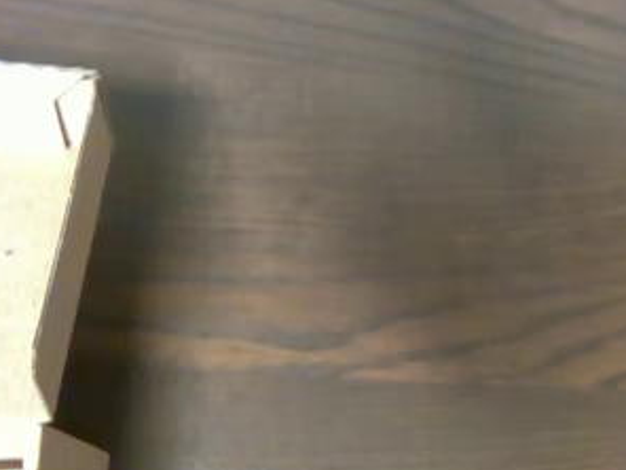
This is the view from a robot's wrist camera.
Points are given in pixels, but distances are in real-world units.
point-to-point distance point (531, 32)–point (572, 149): 89 millimetres
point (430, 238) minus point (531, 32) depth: -62 millimetres
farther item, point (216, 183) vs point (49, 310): point (216, 183)
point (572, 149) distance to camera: 416 millimetres
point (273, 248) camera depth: 383 millimetres
